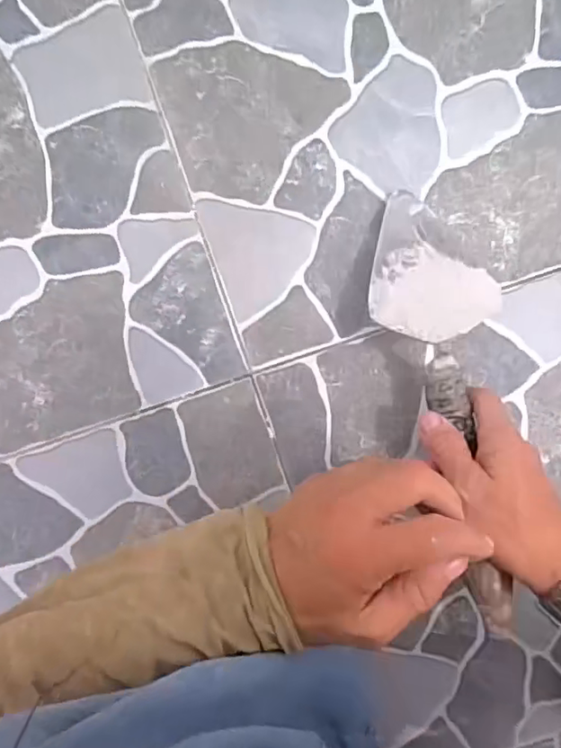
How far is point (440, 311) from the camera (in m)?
0.361
